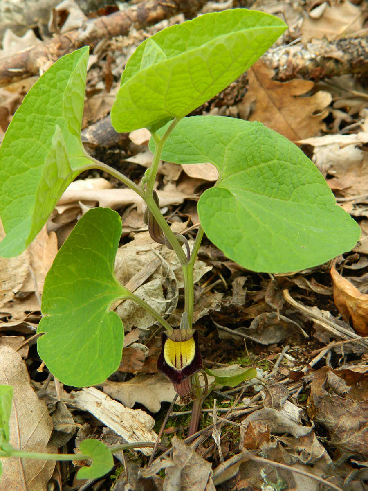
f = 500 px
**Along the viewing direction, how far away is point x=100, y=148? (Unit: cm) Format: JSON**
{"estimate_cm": 33.0}

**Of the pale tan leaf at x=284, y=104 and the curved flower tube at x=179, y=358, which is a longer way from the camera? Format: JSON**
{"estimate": "pale tan leaf"}

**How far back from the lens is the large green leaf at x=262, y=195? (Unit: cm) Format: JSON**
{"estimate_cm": 18.7}

